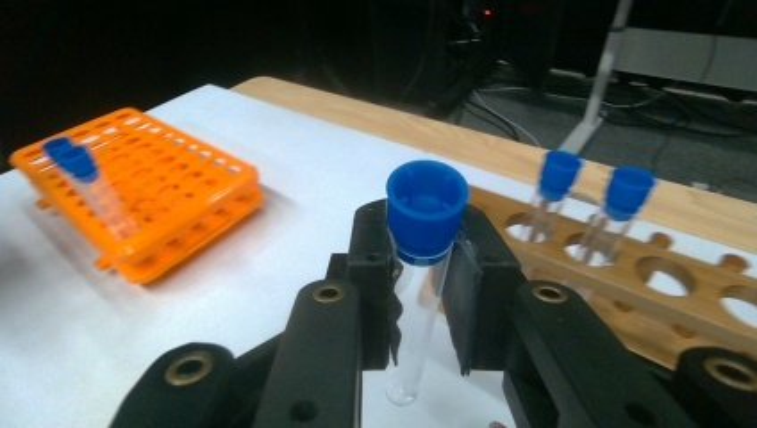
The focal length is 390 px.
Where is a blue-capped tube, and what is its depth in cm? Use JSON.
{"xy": [632, 181], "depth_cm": 15.6}
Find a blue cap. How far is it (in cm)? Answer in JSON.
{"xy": [427, 186], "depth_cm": 7.0}
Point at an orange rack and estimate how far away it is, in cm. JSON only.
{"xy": [184, 186], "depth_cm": 31.6}
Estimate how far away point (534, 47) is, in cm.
156.5
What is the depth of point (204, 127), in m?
0.497
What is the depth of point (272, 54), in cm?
149.9
